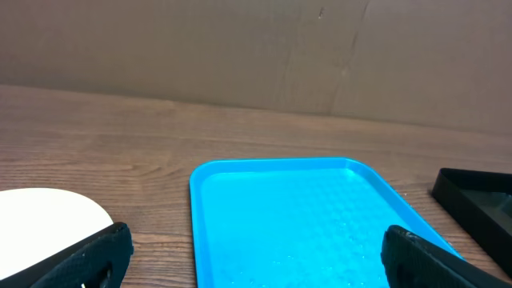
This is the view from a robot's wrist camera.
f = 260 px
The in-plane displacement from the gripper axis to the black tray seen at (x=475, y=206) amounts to 0.300 m right and 0.159 m down.
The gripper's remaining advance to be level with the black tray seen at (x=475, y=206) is 0.209 m.
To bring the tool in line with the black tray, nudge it right.
